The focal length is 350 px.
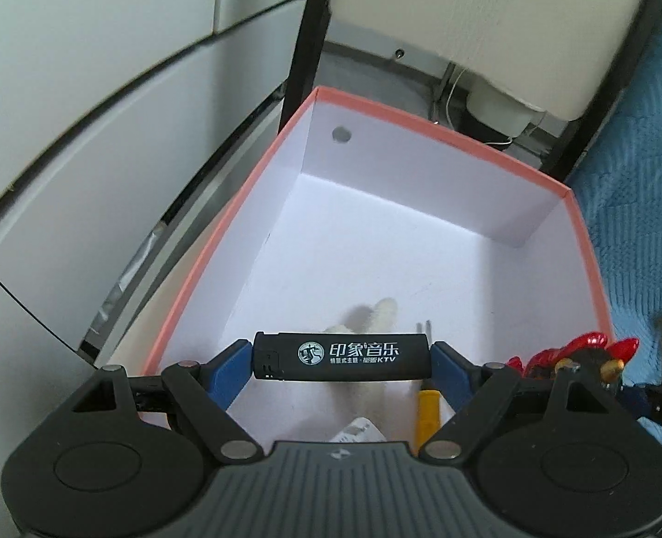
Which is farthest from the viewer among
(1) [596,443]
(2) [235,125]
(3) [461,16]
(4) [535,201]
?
(2) [235,125]

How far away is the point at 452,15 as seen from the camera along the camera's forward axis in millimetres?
259

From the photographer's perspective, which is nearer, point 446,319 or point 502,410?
point 502,410

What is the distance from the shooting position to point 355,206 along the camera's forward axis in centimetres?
38.7

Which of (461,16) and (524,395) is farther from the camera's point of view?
(461,16)

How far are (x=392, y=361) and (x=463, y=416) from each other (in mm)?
65

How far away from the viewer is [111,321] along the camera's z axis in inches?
15.51

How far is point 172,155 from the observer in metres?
0.392

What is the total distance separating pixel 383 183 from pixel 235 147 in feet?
1.142

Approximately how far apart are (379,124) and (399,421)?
282 mm

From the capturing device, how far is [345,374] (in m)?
0.133

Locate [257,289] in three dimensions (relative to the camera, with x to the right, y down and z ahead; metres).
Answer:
(-0.066, 0.018, 0.306)

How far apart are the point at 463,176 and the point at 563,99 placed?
0.487 feet

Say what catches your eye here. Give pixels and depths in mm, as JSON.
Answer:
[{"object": "box", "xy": [589, 272], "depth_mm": 261}, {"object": "lighter", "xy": [343, 356], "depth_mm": 136}]

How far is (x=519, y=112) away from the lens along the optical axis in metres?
1.135

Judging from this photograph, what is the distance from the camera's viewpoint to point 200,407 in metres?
0.075

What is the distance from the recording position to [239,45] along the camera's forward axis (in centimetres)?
40.6

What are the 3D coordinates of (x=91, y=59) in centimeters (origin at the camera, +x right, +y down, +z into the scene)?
(-19.5, -16.9, 19.1)
